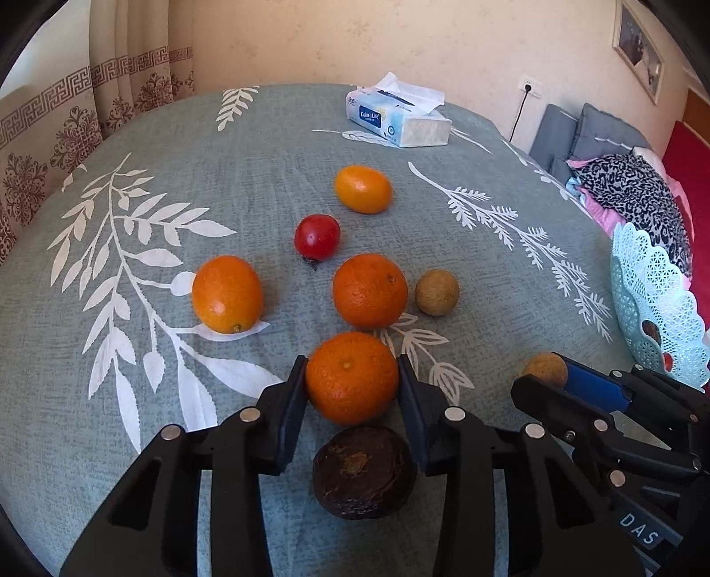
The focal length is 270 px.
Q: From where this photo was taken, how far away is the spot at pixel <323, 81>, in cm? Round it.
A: 82cm from the camera.
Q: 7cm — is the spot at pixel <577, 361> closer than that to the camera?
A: no
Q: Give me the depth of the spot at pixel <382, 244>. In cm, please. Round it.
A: Approximately 19cm.
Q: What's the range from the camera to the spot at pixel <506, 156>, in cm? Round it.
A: Maybe 36cm.
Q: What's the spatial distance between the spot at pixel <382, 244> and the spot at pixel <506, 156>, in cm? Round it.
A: Somewhere around 35cm.
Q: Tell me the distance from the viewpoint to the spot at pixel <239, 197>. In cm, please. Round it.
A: 20cm, roughly.
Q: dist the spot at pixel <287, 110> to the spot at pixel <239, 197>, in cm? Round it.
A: Around 23cm, point to point.
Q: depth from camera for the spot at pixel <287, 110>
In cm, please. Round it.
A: The depth is 33cm.
